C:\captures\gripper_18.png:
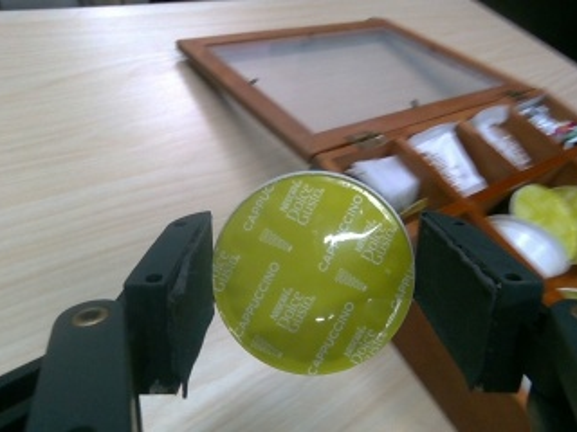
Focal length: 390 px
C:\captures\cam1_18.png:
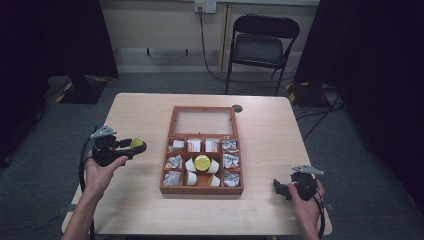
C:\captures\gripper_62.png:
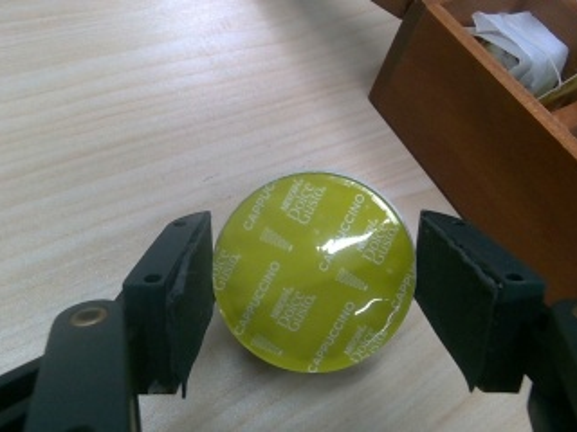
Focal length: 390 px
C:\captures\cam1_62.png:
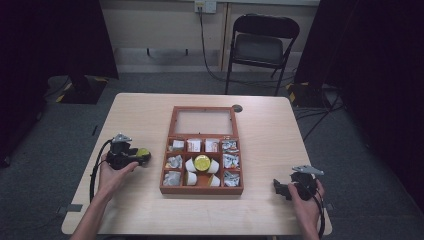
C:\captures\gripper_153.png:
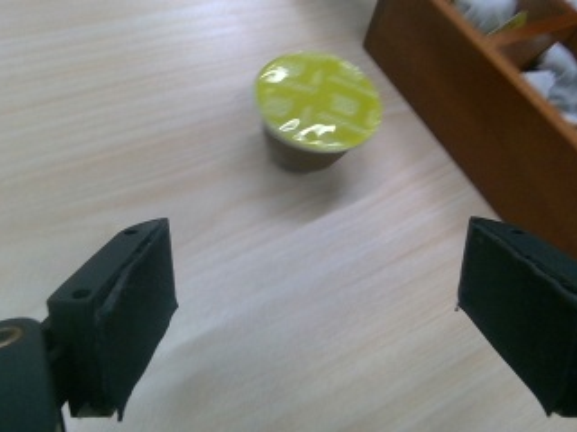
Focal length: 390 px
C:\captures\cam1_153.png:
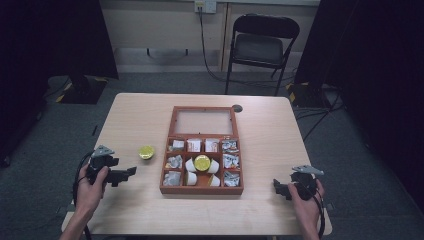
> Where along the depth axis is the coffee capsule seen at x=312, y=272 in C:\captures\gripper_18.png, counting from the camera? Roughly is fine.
approx. 95 millimetres
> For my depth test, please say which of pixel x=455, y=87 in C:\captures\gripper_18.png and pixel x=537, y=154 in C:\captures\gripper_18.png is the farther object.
pixel x=455, y=87 in C:\captures\gripper_18.png
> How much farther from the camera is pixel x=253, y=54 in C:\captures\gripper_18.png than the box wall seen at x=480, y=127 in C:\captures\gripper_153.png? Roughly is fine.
169 millimetres
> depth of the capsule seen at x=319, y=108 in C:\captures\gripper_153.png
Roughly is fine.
approx. 159 millimetres
